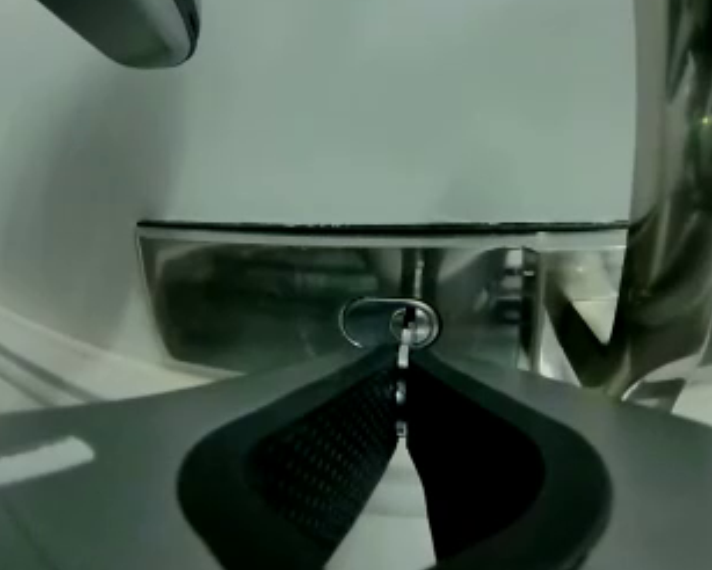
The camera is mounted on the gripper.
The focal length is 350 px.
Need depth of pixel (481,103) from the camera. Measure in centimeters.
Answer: 10.8 cm.
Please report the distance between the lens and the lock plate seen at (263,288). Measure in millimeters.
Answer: 146 mm.
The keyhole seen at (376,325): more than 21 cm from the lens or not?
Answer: Nope.
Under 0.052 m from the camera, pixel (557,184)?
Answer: Nope.
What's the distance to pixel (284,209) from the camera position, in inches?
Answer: 5.6 in.
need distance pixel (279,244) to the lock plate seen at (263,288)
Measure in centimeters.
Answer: 2.1 cm.
